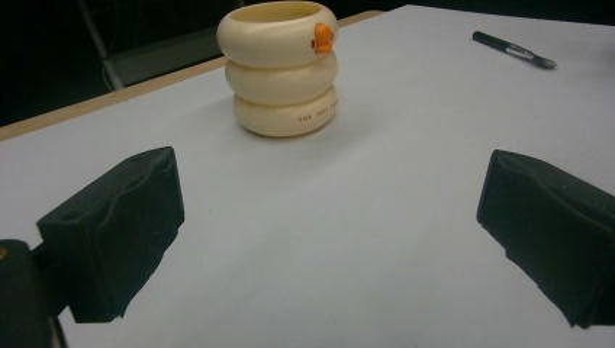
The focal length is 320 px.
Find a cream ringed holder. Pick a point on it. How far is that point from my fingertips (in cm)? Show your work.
Where the fingertips would meet: pixel (335, 179), depth ≈ 11.2 cm
Cream ringed holder: pixel (282, 73), depth ≈ 25.1 cm
Forward = object depth − fingertip depth = 25.1 − 11.2 = 13.9 cm
Right of the fingertips ≈ -3.0 cm
Down from the fingertips ≈ -8.2 cm
Straight-line distance = √(forward² + right² + down²) = √(13.9² + (-3.0)² + (-8.2)²) = 16.4 cm
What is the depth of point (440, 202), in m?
0.215
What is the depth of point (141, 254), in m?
0.071
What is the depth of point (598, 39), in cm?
44.9
